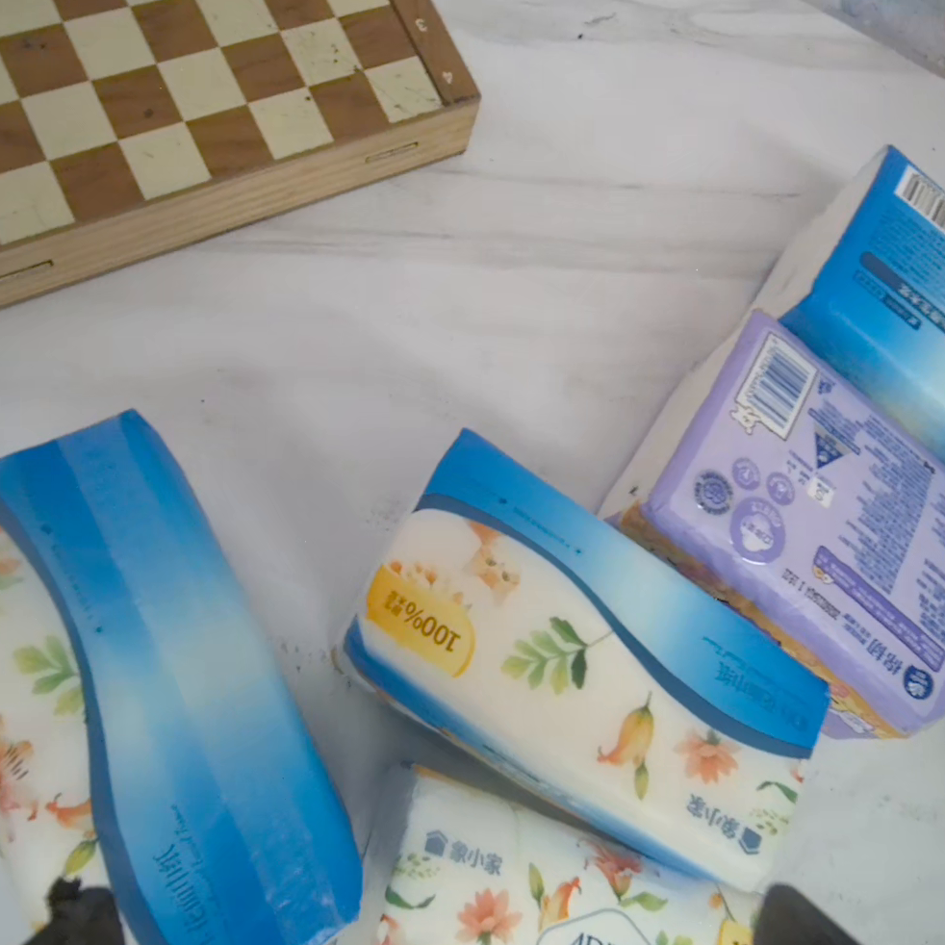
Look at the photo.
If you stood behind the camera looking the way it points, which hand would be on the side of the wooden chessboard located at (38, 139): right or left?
Left.
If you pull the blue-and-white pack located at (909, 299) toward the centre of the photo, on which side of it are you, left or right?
Left.
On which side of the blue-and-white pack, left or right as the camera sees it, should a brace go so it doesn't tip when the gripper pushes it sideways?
Right.
